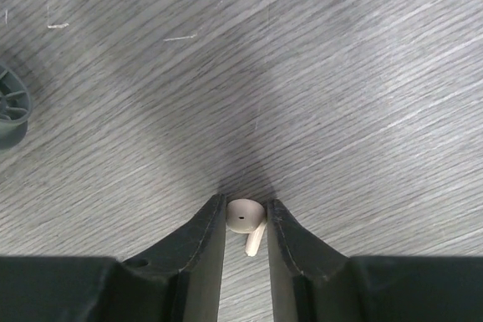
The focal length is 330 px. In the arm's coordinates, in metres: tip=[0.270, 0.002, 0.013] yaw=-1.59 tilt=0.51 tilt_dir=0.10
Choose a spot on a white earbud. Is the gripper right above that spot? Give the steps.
White earbud: at (246, 218)
Spot straight below the gripper: (244, 208)
Offset right in the image ≈ 0.002 m
Offset up in the image ≈ -0.003 m
Image right, in the arm's axes = (cos(yaw), sin(yaw)) = (cos(-1.59), sin(-1.59)) = (-0.019, -1.000)
Image up, in the arm's axes = (-sin(yaw), cos(yaw)) = (1.000, -0.019)
Move = offset right · image right + offset up · image up = 0.002 · (-0.019, -1.000) + (-0.003) · (1.000, -0.019) = (-0.003, -0.002) m
New position = tip + move = (0.270, 0.002) + (-0.003, -0.002) = (0.267, 0.000) m
Distance to move = √((-0.003)² + (-0.002)²) = 0.004 m
Lined up (within 0.02 m)? 0.004 < 0.02, so yes
